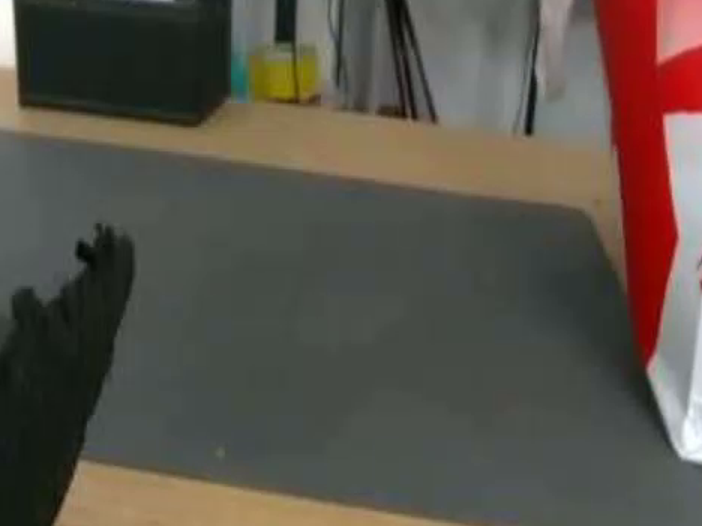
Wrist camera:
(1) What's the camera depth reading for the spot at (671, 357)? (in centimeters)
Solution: 37.2 cm.
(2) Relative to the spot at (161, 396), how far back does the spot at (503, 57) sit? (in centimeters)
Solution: 267.6 cm.
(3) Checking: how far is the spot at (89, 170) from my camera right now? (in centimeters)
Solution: 64.4 cm.
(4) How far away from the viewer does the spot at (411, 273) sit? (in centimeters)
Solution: 52.7 cm.
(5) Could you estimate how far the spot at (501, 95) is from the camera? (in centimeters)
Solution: 310.6 cm.
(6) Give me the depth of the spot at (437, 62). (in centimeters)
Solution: 311.9 cm.
